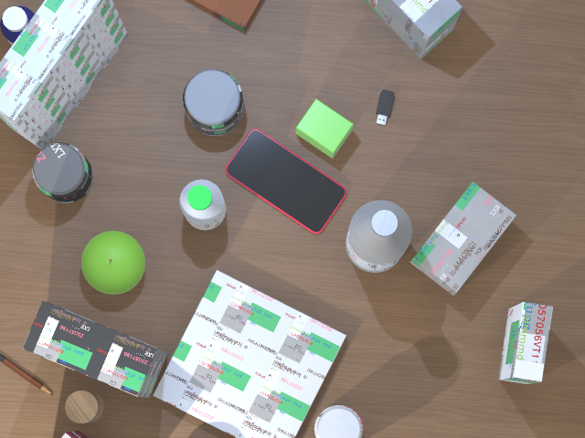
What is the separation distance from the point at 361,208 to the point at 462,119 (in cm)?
27.2

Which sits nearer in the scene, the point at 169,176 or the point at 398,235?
the point at 398,235

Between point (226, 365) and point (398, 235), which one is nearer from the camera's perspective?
point (398, 235)

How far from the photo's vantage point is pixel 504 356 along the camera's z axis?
105.32 inches

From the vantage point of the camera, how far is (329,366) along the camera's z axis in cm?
268.7

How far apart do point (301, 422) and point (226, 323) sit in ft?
0.521

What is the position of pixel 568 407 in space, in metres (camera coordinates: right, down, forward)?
(0.353, 0.242, 2.702)

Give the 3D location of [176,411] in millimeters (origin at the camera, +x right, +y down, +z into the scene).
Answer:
(-148, 247, 2703)

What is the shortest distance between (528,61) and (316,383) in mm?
503

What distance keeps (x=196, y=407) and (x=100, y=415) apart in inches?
4.83

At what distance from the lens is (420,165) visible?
273.1 cm

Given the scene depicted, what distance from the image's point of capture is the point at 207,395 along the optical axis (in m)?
2.684

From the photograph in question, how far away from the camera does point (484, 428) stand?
2700 millimetres

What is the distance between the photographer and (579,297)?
2.715 m

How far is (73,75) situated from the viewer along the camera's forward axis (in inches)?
101.74

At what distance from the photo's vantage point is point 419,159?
2.732 m
